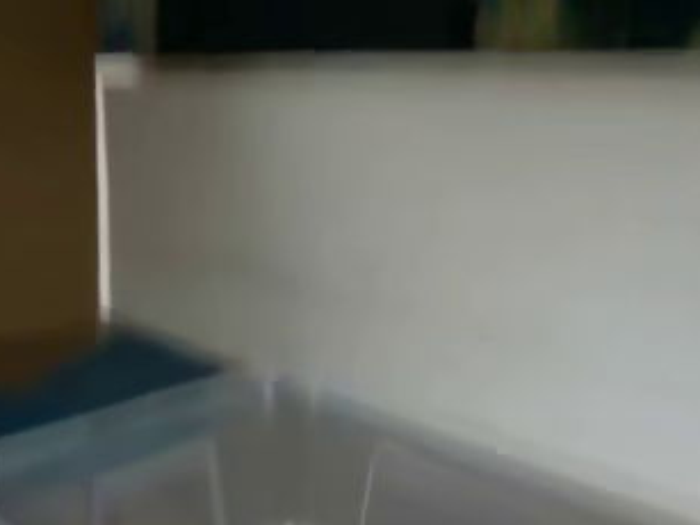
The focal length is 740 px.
- nearer item, point (x=548, y=393) vs point (x=676, y=151): point (x=676, y=151)
- point (x=101, y=215) depth from viewpoint (centimeters): 114.2
- point (x=3, y=176) farther than point (x=573, y=206) by (centimeters): 33.2
- far object point (x=101, y=42) vs point (x=377, y=521): point (x=101, y=42)
- distance point (x=101, y=215) to point (x=101, y=42) (centimeters): 25.7
